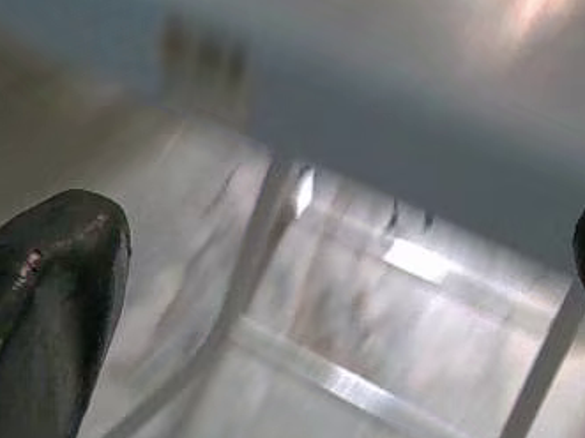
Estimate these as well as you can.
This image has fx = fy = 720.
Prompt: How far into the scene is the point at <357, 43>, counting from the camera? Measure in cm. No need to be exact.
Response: approximately 17 cm

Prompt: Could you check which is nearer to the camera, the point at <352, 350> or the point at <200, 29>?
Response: the point at <200, 29>

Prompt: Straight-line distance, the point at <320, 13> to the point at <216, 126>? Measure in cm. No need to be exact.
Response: approximately 4 cm

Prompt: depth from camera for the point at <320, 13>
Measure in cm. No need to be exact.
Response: approximately 18 cm

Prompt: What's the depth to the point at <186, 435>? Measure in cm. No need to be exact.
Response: approximately 90 cm

